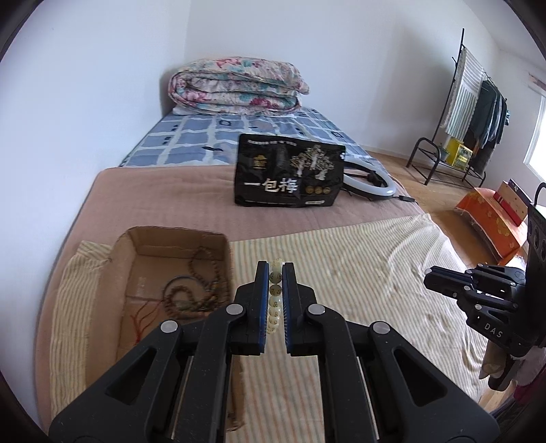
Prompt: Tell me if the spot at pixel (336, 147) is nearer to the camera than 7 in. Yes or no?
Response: No.

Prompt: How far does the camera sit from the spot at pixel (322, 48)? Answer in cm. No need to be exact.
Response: Approximately 119 cm.

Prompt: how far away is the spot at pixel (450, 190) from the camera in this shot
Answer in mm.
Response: Approximately 1699 mm.

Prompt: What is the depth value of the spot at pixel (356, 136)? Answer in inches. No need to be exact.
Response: Approximately 70 in.

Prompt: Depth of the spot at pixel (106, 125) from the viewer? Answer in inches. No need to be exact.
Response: Approximately 17 in.

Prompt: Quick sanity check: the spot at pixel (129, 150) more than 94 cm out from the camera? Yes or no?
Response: No.

